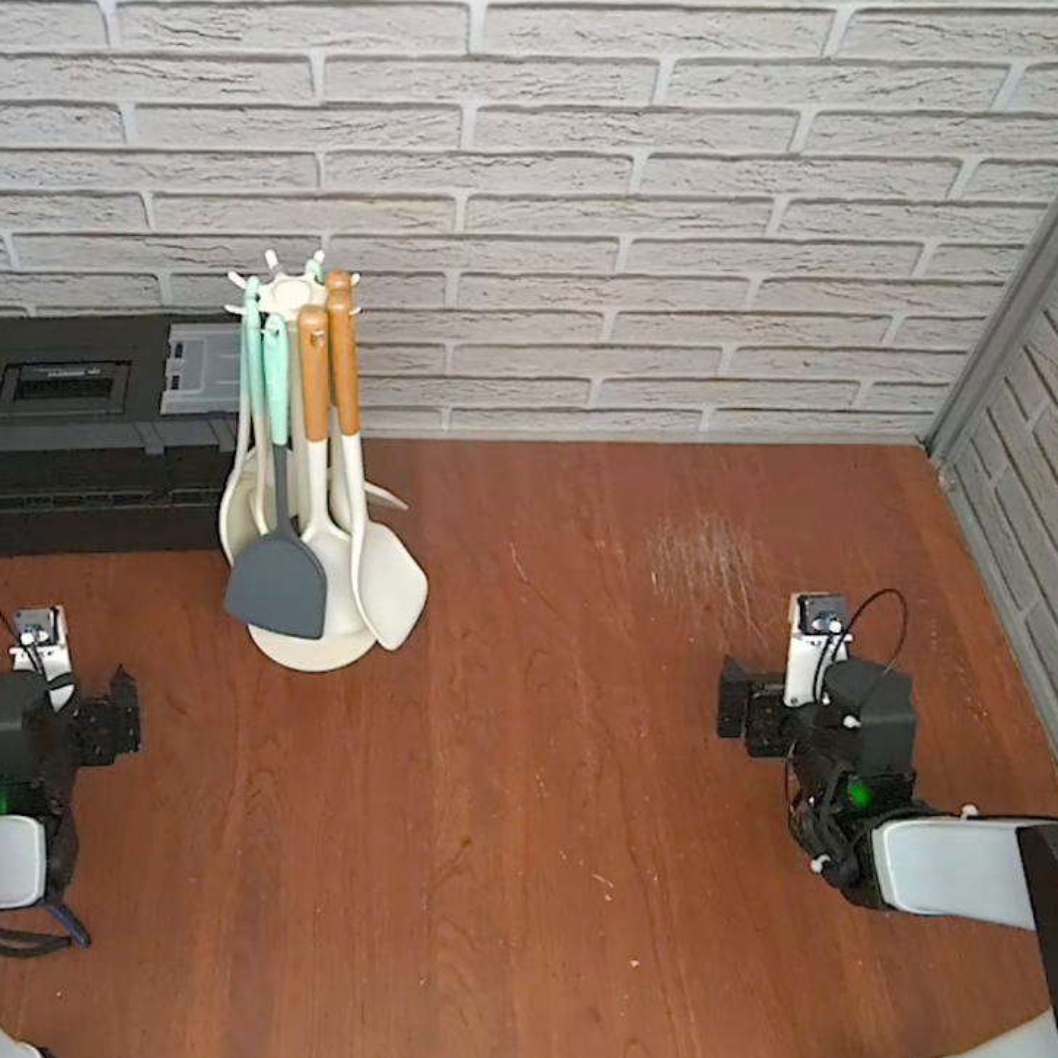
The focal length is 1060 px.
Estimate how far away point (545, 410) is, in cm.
124.2
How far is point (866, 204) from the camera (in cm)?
104.4
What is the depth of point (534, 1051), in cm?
81.9
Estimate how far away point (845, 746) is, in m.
0.747
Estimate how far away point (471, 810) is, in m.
0.943
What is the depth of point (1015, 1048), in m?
0.569
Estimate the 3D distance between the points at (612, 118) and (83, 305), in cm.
57.0
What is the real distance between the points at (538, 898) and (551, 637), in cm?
27.3
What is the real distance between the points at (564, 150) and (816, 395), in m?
0.457
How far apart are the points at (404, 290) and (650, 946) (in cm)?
68.1
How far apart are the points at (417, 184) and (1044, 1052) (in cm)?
83.7
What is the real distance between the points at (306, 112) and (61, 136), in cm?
23.1
